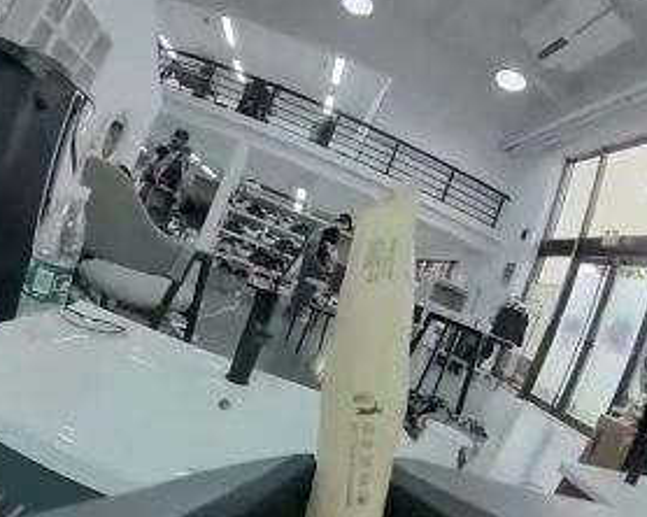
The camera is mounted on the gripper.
Of the sink at pixel (94,390) and the surface at (122,12), the camera is farther from the surface at (122,12).
The distance from the camera to the surface at (448,122) minus the distance to the surface at (50,322) comes out to 19.1 feet.
A string stretched from the surface at (496,1) to the sink at pixel (94,390) would measure 20.2 feet.
From where the picture was taken, the surface at (343,129) is about 20.5 feet away.
The distance from the camera to the surface at (403,91) comes out to 20.1 feet.
